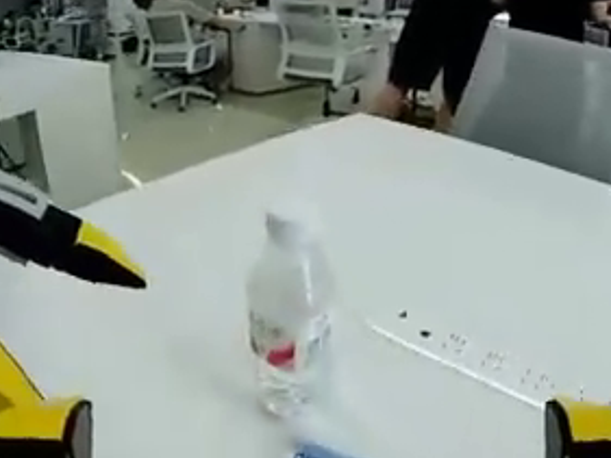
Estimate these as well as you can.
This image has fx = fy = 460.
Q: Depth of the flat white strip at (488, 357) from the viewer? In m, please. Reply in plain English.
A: The camera is separated from the flat white strip at (488, 357) by 0.405 m.
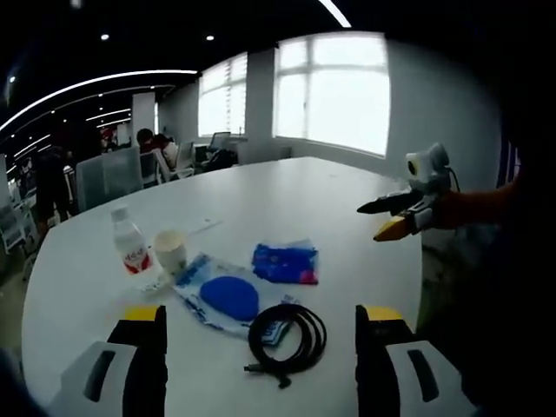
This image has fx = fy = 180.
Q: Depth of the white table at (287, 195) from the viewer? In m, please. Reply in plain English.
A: The camera is separated from the white table at (287, 195) by 0.731 m.
